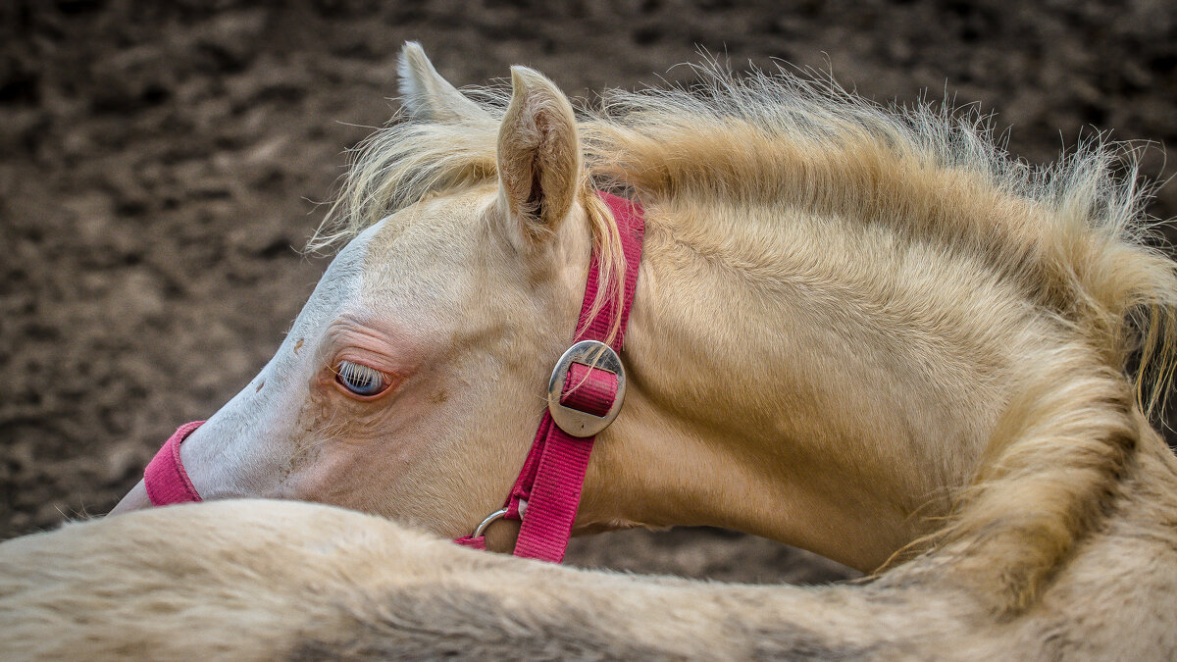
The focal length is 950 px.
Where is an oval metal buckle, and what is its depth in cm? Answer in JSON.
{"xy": [557, 387], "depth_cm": 50.5}
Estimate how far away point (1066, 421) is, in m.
0.42
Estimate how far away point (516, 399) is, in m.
0.51
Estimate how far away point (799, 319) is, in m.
0.51
